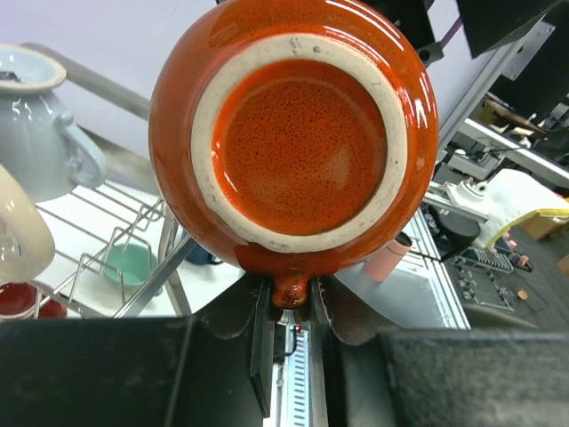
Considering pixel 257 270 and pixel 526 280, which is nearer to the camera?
pixel 257 270

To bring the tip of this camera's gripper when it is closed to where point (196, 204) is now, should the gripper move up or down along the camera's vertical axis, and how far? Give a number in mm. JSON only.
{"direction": "up", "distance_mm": 22}

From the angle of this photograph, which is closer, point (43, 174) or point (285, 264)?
point (285, 264)

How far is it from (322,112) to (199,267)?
2.219 ft

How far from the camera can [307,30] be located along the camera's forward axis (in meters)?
0.08

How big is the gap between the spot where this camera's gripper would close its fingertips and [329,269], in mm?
46

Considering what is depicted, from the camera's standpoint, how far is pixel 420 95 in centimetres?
9.1

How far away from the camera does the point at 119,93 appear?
0.30 m

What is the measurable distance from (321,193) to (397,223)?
0.084 feet

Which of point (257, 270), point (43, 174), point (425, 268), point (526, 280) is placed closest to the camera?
point (257, 270)

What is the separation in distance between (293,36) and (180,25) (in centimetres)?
68.2

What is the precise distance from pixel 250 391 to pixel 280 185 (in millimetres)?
50

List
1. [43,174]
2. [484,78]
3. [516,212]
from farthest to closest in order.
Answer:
[516,212], [484,78], [43,174]

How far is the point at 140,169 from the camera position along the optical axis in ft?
1.09

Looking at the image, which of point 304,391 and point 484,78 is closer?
point 304,391

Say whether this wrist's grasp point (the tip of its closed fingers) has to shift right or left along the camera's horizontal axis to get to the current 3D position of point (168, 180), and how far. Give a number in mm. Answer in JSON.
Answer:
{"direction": "left", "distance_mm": 34}

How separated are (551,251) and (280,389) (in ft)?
12.28

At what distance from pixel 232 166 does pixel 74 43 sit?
0.78 m

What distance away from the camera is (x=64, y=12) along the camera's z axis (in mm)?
645

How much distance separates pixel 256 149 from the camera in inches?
3.57

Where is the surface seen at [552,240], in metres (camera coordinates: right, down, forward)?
(2.730, 0.275, 3.557)

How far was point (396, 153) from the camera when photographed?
0.09 meters

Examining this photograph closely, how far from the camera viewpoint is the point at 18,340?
3.3 cm

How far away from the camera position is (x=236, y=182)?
3.63 inches

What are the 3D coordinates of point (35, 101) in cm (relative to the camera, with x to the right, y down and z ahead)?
(-18.1, -8.0, 24.5)

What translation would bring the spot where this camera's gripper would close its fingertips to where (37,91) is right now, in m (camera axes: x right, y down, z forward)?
(-0.176, -0.105, 0.091)

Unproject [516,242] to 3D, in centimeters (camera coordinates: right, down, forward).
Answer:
(208.8, 26.0, 315.1)
